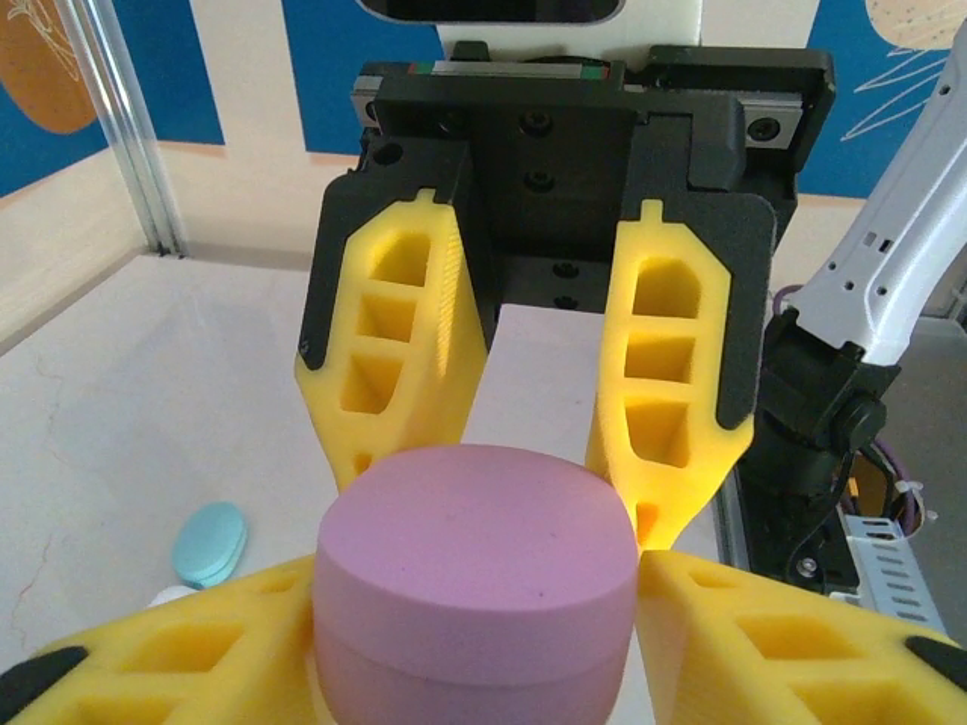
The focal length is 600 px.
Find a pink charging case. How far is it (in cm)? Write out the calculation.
Pixel: (478, 565)
Endpoints: (313, 585), (635, 585)
Apparent size = 635 - 313 = 322 px
Physical size: about 3.7 cm
Distance = focal length * physical size / apparent size = 600 * 3.7 / 322 = 6.9 cm
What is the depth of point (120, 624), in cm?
6.6
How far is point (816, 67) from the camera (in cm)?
10.7
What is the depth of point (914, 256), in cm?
32.9
